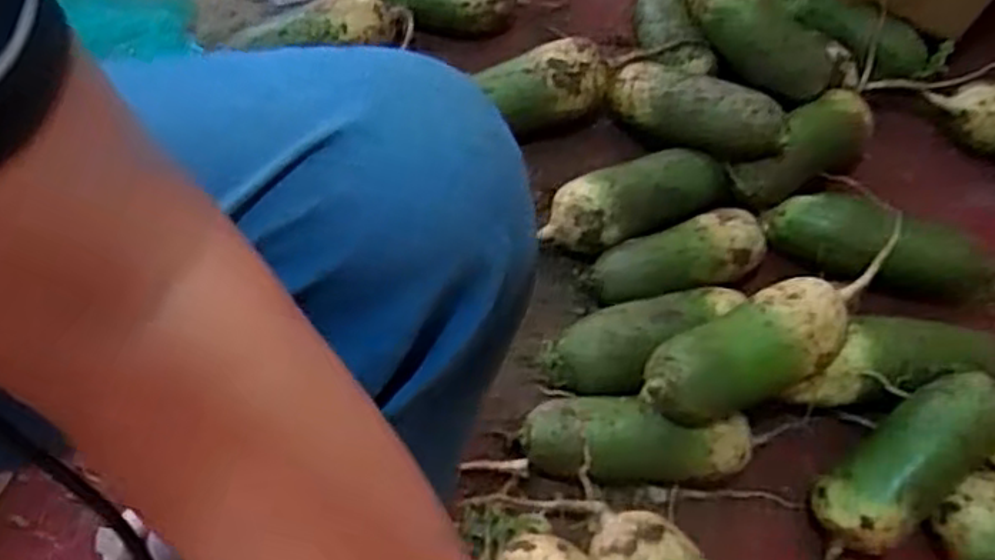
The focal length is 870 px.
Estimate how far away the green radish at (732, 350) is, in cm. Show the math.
Edges: (645, 400), (843, 296)
True size ≈ 16.7 cm
Apparent size = sqrt((843 - 645)^2 + (400 - 296)^2) = 224 px
Distance from the camera = focal length * true size / apparent size = 870 * 16.7 / 224 = 64.9 cm
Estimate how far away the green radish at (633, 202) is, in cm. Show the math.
Edges: (539, 238), (721, 163)
True size ≈ 17.3 cm
Apparent size = sqrt((721 - 539)^2 + (238 - 163)^2) = 197 px
Distance from the camera = focal length * true size / apparent size = 870 * 17.3 / 197 = 76.4 cm
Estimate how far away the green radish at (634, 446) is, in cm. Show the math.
Edges: (517, 437), (753, 443)
True size ≈ 18.4 cm
Apparent size = sqrt((753 - 517)^2 + (443 - 437)^2) = 236 px
Distance from the camera = focal length * true size / apparent size = 870 * 18.4 / 236 = 67.8 cm
